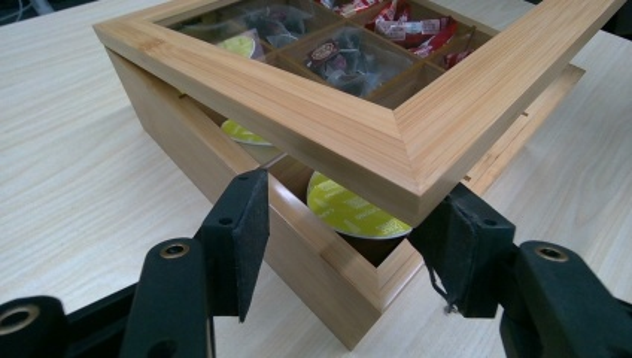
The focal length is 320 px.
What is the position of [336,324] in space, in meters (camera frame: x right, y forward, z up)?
(0.010, 0.164, -0.074)

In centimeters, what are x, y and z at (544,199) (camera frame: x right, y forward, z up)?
(17.3, 24.2, -1.5)

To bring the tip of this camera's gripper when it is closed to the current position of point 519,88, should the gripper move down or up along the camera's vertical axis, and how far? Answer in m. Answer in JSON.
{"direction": "up", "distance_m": 0.034}

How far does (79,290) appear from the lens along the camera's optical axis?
0.605ft

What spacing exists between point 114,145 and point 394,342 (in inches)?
9.62

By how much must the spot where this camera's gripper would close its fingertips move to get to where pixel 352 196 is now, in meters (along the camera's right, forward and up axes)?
(0.008, 0.041, -0.001)

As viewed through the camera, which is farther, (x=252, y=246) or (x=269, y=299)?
(x=269, y=299)

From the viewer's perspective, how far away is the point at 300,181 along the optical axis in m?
0.180

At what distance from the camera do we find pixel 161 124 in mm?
208

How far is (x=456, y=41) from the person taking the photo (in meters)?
0.235

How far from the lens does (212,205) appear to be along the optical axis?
224mm

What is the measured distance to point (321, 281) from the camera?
0.468 feet

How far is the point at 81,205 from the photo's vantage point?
21.8 centimetres

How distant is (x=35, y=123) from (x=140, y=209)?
13.7 centimetres

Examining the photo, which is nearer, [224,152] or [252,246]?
[252,246]

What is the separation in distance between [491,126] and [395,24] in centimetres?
19.0

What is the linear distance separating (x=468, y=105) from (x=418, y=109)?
0.014m

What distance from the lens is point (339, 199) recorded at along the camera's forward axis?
15.3cm

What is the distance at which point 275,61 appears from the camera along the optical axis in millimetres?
212

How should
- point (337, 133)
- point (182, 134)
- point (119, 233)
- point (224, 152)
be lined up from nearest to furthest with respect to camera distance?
point (337, 133)
point (224, 152)
point (182, 134)
point (119, 233)

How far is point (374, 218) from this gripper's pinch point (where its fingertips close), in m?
0.033

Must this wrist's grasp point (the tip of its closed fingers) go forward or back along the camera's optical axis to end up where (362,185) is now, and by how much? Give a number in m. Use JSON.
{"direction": "back", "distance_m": 0.033}

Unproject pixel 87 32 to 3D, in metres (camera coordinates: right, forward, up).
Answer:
(-0.249, 0.349, 0.160)

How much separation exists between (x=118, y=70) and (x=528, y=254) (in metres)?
0.250

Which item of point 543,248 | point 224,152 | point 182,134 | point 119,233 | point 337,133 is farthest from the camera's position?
point 119,233

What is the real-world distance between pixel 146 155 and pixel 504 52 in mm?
239

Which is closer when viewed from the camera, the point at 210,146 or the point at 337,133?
the point at 337,133
